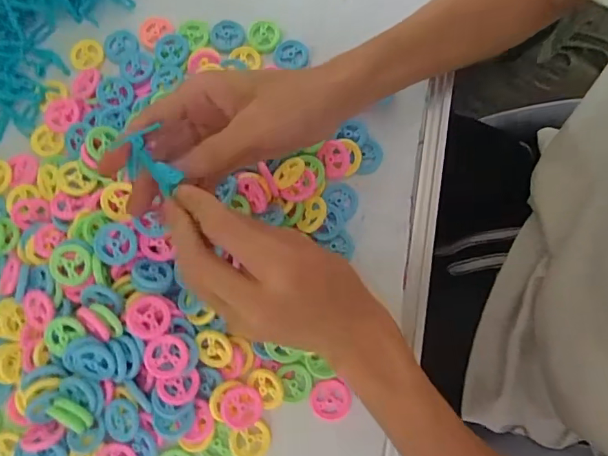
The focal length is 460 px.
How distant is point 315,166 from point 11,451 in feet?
1.032

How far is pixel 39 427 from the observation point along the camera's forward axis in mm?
335

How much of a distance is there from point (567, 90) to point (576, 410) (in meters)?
0.597

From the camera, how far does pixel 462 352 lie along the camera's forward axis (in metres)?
0.487

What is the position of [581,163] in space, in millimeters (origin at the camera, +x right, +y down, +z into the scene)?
(211, -49, 351)

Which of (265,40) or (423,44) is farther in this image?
(265,40)

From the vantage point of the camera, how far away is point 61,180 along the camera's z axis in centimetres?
36.1

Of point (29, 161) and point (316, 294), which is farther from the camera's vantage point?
point (29, 161)

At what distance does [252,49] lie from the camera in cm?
40.1

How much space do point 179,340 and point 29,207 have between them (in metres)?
0.169

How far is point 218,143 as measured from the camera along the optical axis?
0.874 ft

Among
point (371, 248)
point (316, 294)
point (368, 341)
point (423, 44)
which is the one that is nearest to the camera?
point (316, 294)

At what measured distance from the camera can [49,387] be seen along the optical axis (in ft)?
1.082

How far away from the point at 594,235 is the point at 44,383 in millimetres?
407

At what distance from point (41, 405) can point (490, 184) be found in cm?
46.6

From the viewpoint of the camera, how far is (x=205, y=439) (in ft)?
1.105

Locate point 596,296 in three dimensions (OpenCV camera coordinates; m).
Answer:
(0.211, 0.050, 0.333)

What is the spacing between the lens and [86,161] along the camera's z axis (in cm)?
36.3

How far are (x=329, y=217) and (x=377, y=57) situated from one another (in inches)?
4.95

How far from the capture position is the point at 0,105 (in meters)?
0.397

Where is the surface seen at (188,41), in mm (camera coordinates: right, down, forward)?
(-102, -165, 407)

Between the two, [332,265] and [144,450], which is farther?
[144,450]

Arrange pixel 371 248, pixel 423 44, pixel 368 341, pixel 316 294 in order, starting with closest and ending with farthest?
pixel 316 294, pixel 368 341, pixel 423 44, pixel 371 248
